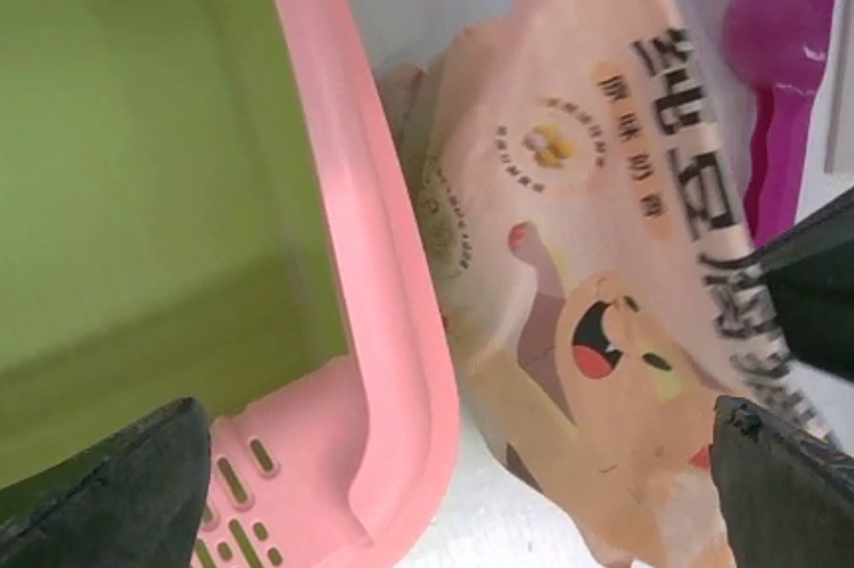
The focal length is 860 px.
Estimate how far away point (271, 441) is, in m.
0.29
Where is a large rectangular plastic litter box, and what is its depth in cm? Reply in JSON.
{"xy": [14, 209], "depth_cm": 34.0}
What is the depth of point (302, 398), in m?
0.29
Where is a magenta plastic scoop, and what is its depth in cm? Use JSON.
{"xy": [775, 30], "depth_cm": 40.5}
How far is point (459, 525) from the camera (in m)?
0.40
